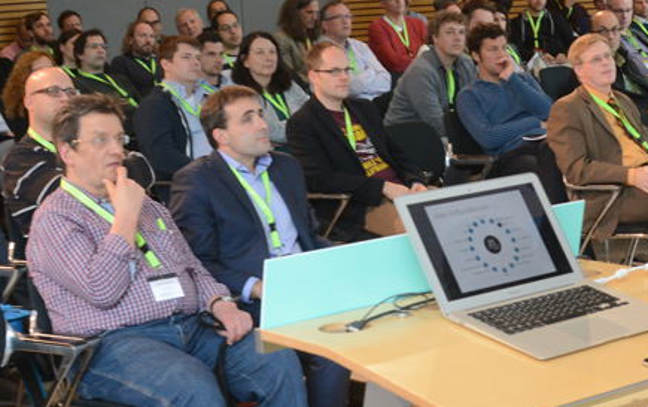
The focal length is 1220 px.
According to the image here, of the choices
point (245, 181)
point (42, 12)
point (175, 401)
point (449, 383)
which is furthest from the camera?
point (42, 12)

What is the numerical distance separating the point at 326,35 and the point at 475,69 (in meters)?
1.71

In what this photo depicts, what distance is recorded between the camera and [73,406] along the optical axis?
3.46 meters

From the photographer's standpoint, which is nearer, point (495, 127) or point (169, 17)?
point (495, 127)

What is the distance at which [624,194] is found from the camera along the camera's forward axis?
5.07 meters

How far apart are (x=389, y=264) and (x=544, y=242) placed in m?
0.33

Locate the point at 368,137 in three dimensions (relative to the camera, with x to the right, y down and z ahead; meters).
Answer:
(0.20, -0.30, 5.46)

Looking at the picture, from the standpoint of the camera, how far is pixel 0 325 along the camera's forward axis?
3491 millimetres

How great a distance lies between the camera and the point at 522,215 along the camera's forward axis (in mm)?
2370

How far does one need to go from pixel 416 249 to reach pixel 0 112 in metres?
7.29

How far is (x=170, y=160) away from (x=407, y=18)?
4299mm

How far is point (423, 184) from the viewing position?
5572 mm

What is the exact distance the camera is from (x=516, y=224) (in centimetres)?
235

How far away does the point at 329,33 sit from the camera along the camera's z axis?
8.72 metres

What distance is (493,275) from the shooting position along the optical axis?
7.46ft

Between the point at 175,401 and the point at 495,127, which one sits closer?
the point at 175,401

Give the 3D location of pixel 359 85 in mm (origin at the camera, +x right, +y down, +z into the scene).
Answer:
(252, -822, 8473)

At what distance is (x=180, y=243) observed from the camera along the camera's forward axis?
3804 millimetres

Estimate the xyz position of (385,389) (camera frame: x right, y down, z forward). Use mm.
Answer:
(105, 316, 2075)

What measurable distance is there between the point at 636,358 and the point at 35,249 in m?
2.14

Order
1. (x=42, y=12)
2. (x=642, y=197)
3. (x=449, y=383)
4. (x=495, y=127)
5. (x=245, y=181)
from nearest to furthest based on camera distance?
(x=449, y=383) → (x=245, y=181) → (x=642, y=197) → (x=495, y=127) → (x=42, y=12)

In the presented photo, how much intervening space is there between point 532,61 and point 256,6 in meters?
3.95

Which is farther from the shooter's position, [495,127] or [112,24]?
[112,24]
